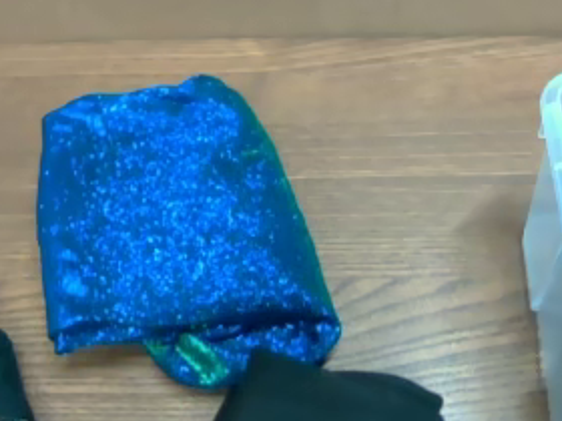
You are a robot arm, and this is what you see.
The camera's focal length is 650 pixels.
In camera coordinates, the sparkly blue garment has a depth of 0.398 metres.
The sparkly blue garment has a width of 0.166 metres.
